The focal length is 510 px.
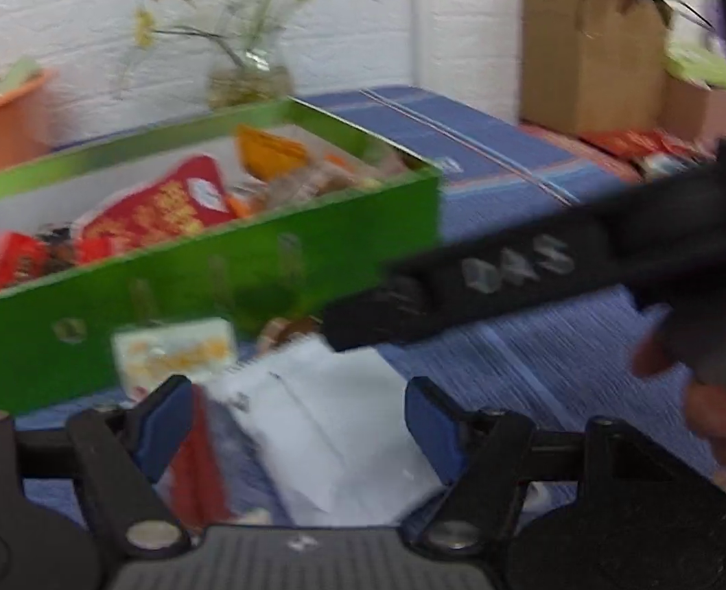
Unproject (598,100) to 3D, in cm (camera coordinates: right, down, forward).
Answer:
(39.4, -30.9, 73.5)

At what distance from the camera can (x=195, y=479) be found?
7.25 inches

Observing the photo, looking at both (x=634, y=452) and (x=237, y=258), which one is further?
(x=237, y=258)

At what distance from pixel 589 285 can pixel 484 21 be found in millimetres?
822

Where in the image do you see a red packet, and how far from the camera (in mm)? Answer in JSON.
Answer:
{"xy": [198, 464], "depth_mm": 190}

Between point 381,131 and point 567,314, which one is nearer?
point 567,314

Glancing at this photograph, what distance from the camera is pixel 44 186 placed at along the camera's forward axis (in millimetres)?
340

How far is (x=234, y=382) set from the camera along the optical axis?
21.5cm

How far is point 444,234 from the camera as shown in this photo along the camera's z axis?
1.160ft

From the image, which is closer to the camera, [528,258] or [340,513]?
[528,258]

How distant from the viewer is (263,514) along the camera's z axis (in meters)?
0.175

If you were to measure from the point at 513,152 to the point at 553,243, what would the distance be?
0.430m

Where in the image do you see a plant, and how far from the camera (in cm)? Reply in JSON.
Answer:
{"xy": [250, 77], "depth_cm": 55.9}

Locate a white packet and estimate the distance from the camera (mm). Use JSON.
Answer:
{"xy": [325, 444], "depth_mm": 180}

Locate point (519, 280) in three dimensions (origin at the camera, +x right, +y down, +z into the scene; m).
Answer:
(0.033, -0.003, 0.103)

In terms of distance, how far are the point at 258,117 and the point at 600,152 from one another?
54.6 cm

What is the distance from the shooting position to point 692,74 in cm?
74.3

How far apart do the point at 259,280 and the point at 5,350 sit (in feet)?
0.423

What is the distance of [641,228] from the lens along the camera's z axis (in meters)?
0.087

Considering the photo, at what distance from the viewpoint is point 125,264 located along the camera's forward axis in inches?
8.05

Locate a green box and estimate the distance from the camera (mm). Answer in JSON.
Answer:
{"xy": [181, 300], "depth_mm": 228}

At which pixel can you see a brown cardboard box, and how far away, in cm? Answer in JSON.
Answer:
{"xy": [593, 60], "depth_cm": 69.1}
